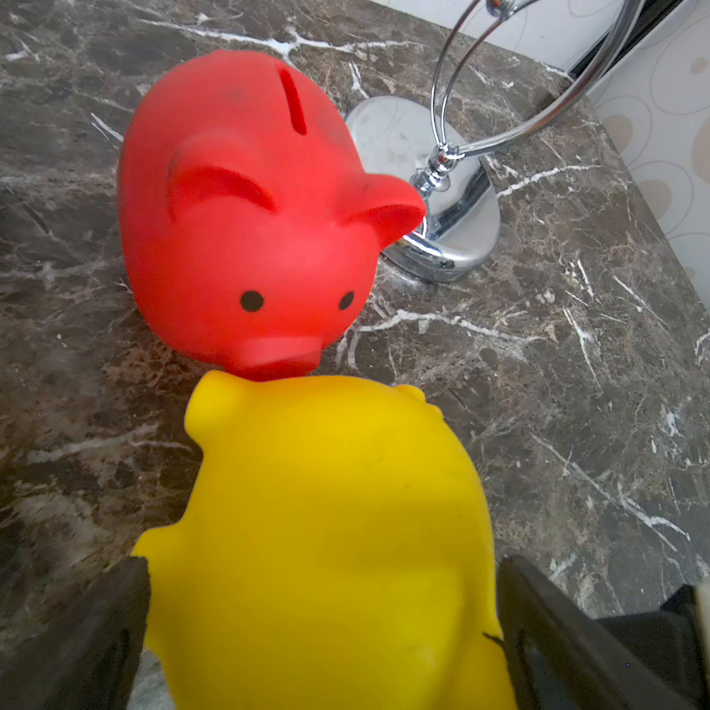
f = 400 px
Say the move that gets the fingers lined up with the red piggy bank at (260, 223). I need it in metres. Roughly is fine.
0.02 meters left, 0.07 meters up
How far must the fingertips go to be at the yellow piggy bank at (322, 565)? I need it in metres. Roughly is fine.
0.01 meters
sideways and vertical correction to aim the gripper at the chrome stand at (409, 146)? I need it in metres. Roughly is fine.
0.07 meters right, 0.08 meters up
Does the TCP fall short of the red piggy bank at (260, 223) after 0.1 meters along its heading?
No
Advance the TCP 0.1 meters along its approach direction: would it remain short of the chrome stand?
Yes
